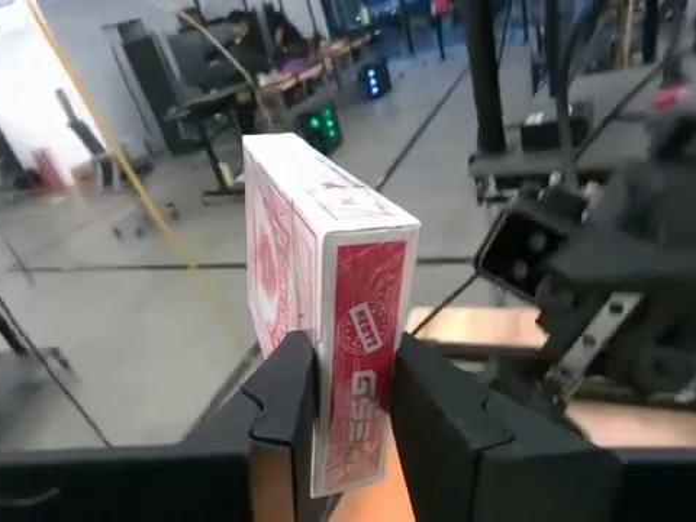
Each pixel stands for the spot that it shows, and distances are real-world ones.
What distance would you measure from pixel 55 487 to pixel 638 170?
0.23m

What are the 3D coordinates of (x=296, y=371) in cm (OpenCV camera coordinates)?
(-0.9, 2.0, 8.3)

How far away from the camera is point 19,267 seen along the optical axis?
14.193ft

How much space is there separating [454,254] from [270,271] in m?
2.54

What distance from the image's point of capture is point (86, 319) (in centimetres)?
301.6

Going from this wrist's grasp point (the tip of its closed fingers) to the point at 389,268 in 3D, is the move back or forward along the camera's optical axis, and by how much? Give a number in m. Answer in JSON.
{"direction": "back", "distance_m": 0.022}

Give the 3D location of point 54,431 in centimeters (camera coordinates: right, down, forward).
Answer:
(-139.3, 80.9, 208.9)

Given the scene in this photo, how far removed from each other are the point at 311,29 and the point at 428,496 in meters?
5.89

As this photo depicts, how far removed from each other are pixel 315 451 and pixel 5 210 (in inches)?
275.69

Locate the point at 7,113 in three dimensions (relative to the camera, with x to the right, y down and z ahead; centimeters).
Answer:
(-412.1, -178.7, 531.9)

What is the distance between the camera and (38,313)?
3284 millimetres

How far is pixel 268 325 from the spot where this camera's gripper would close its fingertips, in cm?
4.2

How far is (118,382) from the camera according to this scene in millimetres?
2318

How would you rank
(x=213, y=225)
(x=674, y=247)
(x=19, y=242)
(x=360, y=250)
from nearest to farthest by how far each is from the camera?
(x=360, y=250) < (x=674, y=247) < (x=213, y=225) < (x=19, y=242)

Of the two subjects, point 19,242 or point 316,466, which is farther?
point 19,242

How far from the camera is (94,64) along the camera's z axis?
536.5 centimetres

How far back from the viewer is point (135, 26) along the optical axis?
5266 millimetres

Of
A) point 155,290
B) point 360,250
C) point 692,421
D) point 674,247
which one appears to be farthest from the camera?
point 155,290

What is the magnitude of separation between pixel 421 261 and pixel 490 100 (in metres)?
1.75

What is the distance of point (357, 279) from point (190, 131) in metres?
4.55

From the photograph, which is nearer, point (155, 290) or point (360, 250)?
point (360, 250)

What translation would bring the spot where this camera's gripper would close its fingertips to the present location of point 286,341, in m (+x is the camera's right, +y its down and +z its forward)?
(-0.013, -0.003, -0.012)

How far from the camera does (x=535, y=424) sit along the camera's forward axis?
0.07 m

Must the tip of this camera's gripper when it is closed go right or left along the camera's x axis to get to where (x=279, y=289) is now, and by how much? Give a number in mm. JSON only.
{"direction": "left", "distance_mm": 19}

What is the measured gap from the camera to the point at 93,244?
14.315 ft

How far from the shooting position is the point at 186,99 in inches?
163.72

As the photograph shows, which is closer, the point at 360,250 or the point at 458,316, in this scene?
the point at 360,250
